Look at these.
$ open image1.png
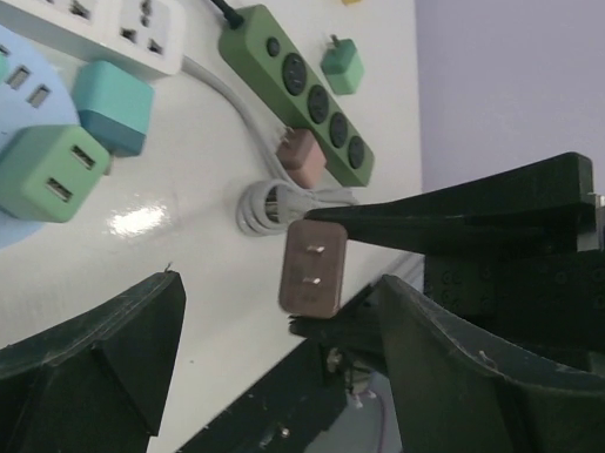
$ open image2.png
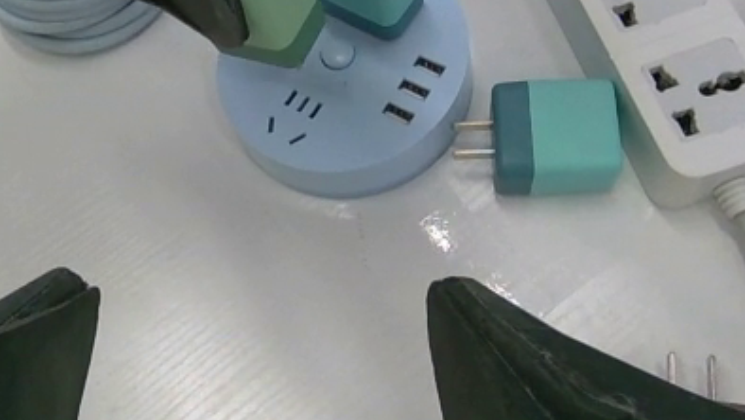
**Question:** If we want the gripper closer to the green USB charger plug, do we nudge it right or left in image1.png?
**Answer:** left

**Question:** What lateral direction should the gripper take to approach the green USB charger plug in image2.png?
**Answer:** right

